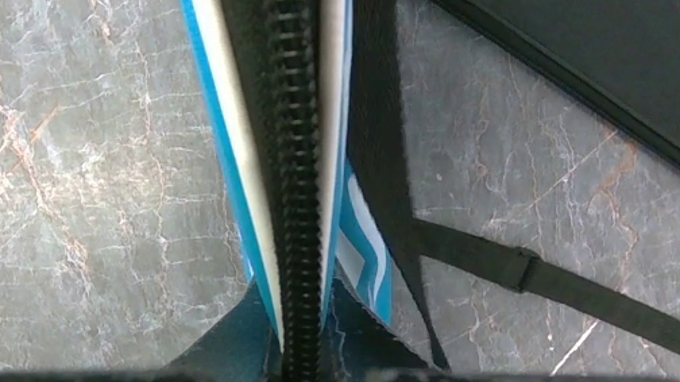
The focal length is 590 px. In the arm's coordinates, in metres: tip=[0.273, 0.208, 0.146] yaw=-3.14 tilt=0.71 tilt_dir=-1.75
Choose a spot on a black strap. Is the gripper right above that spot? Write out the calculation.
Black strap: pixel (505, 265)
Spot straight below the gripper: (263, 178)
Error right in the image ≈ 0.127 m
Error up in the image ≈ -0.048 m
Image right, in the arm's axes = (cos(yaw), sin(yaw)) = (cos(-3.14), sin(-3.14)) = (-1.000, -0.002)
Image up, in the arm's axes = (-sin(yaw), cos(yaw)) = (0.002, -1.000)
Move = error right * image right + error up * image up = 0.127 * (-1.000, -0.002) + (-0.048) * (0.002, -1.000) = (-0.127, 0.048) m
Target = tip + move = (0.273, 0.208) + (-0.127, 0.048) = (0.146, 0.256) m
Distance to move = sqrt((-0.127)^2 + 0.048^2) = 0.136 m
Lined up (within 0.02 m)? 0.136 >= 0.02, so no
